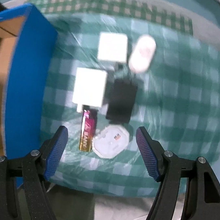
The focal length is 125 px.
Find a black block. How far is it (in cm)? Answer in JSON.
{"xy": [122, 100], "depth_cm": 18.1}
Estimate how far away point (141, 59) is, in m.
0.193
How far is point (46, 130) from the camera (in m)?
0.229
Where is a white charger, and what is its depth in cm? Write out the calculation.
Pixel: (90, 88)
Opposite edges: (87, 105), (92, 68)
Apparent size = sqrt((92 - 87)^2 + (105 - 68)^2) = 37 px
Real size ≈ 5.9 cm
Distance from the camera = focal length * real size / apparent size = 125 * 5.9 / 37 = 19.9 cm
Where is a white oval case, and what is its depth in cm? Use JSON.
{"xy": [142, 55], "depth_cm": 19.3}
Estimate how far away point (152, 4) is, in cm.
51.7
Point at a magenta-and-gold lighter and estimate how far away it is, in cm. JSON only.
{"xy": [88, 131], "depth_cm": 21.6}
